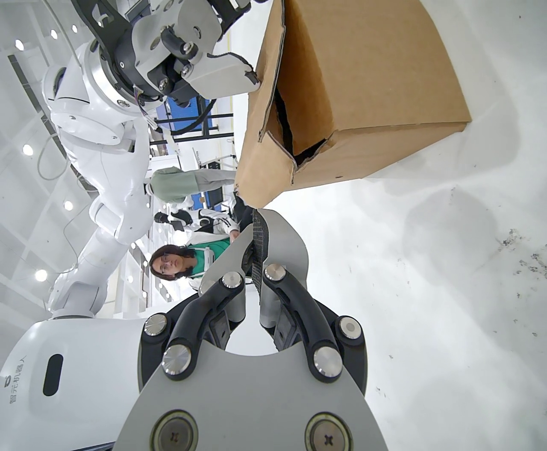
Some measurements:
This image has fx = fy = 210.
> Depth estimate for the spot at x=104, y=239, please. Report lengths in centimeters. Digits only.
50.2
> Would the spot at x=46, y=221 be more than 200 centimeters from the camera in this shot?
Yes.
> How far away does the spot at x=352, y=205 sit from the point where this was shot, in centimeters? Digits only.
19.1
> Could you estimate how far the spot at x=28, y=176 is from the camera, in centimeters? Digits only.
338.2
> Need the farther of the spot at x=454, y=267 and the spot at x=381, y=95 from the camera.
spot at x=454, y=267
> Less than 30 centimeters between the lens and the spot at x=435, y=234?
Yes.
